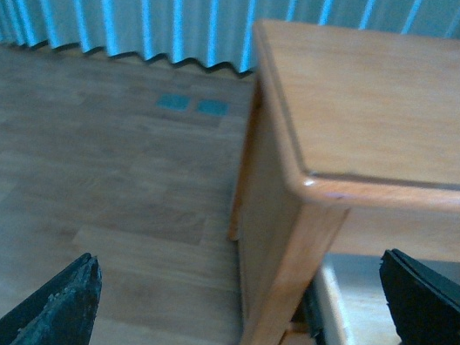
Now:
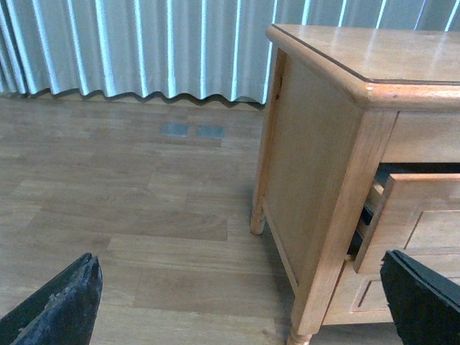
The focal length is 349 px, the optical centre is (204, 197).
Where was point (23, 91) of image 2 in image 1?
[20, 42]
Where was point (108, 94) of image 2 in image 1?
[110, 53]
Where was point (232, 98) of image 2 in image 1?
[241, 69]
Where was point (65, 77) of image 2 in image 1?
[65, 30]
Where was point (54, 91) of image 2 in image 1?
[52, 45]
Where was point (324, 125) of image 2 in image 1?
[277, 181]
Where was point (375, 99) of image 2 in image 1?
[312, 198]
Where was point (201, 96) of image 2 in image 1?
[208, 64]
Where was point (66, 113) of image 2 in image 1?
[63, 72]
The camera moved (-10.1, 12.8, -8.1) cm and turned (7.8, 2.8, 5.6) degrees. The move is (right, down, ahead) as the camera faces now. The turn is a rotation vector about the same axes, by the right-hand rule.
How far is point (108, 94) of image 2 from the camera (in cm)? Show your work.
In image 1: (110, 53)
Lens distortion: small
With the camera's turn undone = (110, 53) rotated by (-7.8, -2.8, -5.6) degrees = (85, 114)
Shift in x = 85 − 108 = -23 px
Pixels from centre = 85 − 204 = -119 px
Depth = (focal length × move right − pixels from centre × move ahead) / shift = (349 × (-10.1) − (-119) × (-8.1)) / (-23) = (-3524.9 − 963.9) / (-23) = -4488.8 / (-23) = 195.2 cm
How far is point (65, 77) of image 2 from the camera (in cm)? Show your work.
In image 1: (65, 30)
Lens distortion: small
With the camera's turn undone = (65, 30) rotated by (-7.8, -2.8, -5.6) degrees = (40, 97)
Shift in x = 40 − 65 = -25 px
Pixels from centre = 40 − 204 = -164 px
Depth = (focal length × move right − pixels from centre × move ahead) / shift = (349 × (-10.1) − (-164) × (-8.1)) / (-25) = (-3524.9 − 1328.4) / (-25) = -4853.3 / (-25) = 194.1 cm
